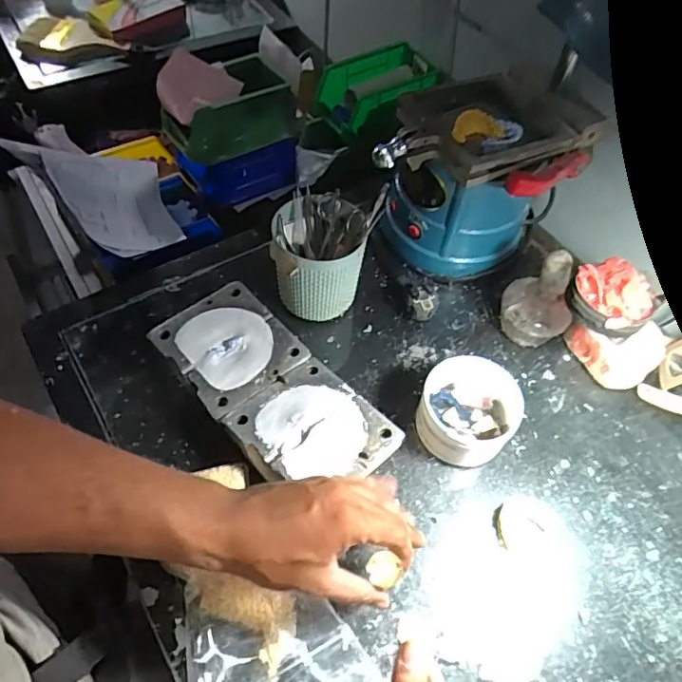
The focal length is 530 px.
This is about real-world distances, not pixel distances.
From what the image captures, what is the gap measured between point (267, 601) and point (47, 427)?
8.85 inches

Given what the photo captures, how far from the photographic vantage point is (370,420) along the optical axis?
1.623 ft

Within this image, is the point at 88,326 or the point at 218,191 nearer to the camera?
the point at 88,326

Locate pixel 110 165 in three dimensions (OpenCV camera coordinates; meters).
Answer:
(-0.299, -0.228, 0.688)

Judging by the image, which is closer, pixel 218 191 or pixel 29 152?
pixel 29 152

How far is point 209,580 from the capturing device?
1.398 ft

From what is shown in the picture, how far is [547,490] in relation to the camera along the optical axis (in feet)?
1.693

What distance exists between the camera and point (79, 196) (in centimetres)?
66.5

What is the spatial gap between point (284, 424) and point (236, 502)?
129mm

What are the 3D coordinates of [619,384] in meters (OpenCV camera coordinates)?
(0.304, 0.047, 0.577)

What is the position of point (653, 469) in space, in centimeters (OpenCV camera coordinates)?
(31.5, 13.0, 53.4)

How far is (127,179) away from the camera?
0.703 m

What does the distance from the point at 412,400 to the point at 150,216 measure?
441 millimetres

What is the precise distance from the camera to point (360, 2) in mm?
1050

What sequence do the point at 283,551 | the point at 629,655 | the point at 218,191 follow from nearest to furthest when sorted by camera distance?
the point at 283,551 → the point at 629,655 → the point at 218,191

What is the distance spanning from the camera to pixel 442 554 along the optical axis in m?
0.479

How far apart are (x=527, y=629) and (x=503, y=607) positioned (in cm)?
2.4

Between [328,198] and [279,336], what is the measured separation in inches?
6.13

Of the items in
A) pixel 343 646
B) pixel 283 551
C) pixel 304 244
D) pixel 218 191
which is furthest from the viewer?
pixel 218 191

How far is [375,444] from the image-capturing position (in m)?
0.479

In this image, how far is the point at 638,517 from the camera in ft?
1.664

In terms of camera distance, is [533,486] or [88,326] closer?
[533,486]

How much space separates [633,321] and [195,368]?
1.329 feet
